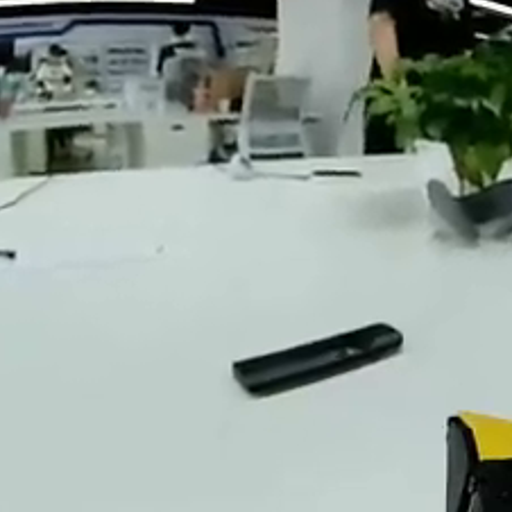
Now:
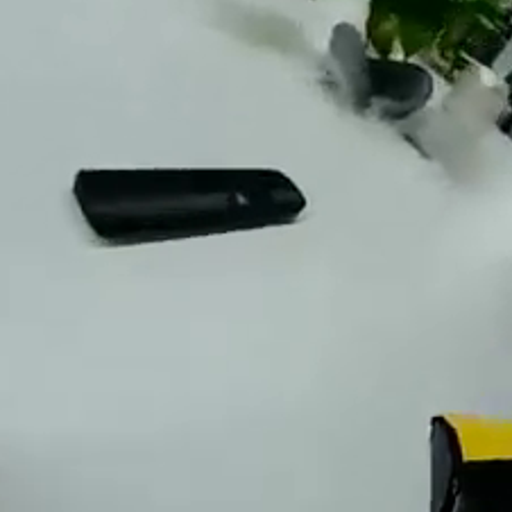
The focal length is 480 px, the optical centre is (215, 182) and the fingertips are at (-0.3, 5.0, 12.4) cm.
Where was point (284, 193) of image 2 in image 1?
[385, 337]
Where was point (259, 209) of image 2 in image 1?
[367, 350]
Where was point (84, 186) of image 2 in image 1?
[238, 370]
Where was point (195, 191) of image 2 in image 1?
[318, 353]
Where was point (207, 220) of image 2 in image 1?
[327, 368]
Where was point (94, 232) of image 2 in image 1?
[248, 394]
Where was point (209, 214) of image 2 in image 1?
[331, 364]
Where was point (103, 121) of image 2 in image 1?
[257, 322]
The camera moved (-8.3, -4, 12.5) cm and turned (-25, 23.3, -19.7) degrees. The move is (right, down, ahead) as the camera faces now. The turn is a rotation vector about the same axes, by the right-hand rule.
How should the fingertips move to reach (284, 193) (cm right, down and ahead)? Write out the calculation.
In image 1: (385, 337)
Lens distortion: too large to triangulate
Estimated depth ≈ 30.1 cm
Right of the camera = (x − centre x) × depth ÷ focal length = (284 − 215) × 30.1 ÷ 480 = 4.3 cm
Down from the camera = (y − centre y) × depth ÷ focal length = (193 − 182) × 30.1 ÷ 480 = 0.7 cm
Offset = (right, down, depth) − fingertips = (4.3, 0.7, 30.1) − (-0.3, 5.0, 12.4) = (4.6, -4.3, 17.7) cm
If I closed now, would that point be between the fingertips? no
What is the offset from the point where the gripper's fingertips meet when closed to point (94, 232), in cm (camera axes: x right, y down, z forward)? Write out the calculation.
In image 1: (248, 394)
Lens distortion: too large to triangulate
Estimated depth ≈ 21.5 cm
Right of the camera ≈ -5.6 cm
Down from the camera ≈ 2.3 cm
Offset = (right, down, depth) − fingertips = (-5.6, 2.3, 21.5) − (-0.3, 5.0, 12.4) = (-5.3, -2.7, 9.1) cm
If I closed now, would that point be between the fingertips? no
